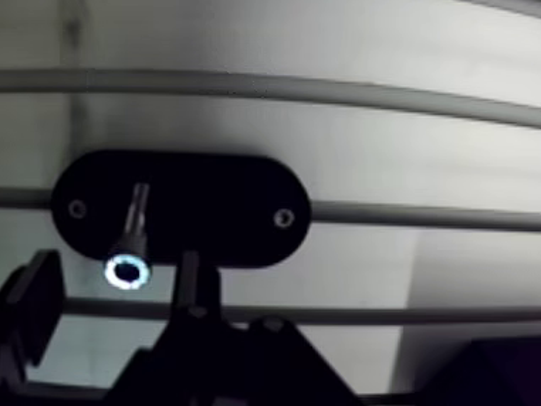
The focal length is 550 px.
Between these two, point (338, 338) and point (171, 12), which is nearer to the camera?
point (171, 12)

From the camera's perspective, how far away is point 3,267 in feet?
0.72

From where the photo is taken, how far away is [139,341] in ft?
0.78

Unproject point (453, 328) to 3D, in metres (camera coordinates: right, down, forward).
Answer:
(0.092, 0.061, 0.255)

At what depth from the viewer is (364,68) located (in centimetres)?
21.2

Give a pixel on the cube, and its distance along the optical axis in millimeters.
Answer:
(533, 398), 209 millimeters

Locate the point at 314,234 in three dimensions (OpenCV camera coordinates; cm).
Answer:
(1.9, 1.3, 23.1)

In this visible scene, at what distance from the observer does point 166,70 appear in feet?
0.67

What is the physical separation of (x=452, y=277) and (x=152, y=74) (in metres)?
0.16

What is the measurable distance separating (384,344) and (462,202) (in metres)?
0.08

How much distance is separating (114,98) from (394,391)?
194 mm

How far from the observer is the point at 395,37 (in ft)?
0.69

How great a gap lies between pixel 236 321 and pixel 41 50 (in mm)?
144

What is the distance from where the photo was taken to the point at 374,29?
0.21 meters

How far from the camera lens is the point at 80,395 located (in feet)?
0.82

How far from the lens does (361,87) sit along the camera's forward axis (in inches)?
8.67

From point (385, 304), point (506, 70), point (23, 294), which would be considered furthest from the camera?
point (385, 304)

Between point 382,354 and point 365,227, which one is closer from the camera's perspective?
point 365,227
